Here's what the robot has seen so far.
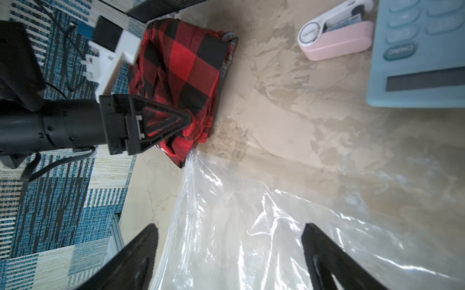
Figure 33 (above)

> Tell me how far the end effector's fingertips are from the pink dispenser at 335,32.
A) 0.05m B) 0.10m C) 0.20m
C
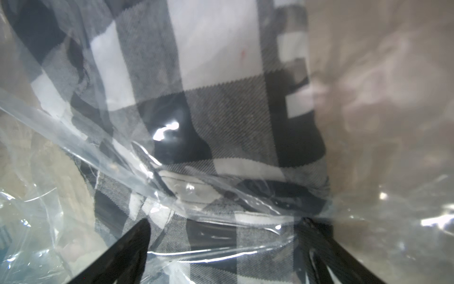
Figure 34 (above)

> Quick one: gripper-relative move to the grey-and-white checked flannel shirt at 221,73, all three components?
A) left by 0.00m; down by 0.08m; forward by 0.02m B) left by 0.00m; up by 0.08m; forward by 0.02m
B
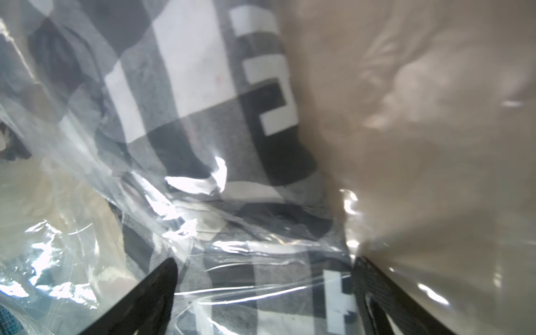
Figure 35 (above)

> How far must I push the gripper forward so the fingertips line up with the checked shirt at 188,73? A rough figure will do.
0.01m.
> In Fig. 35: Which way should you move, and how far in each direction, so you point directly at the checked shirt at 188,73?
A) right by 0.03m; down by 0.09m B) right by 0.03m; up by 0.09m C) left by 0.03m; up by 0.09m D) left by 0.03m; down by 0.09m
C
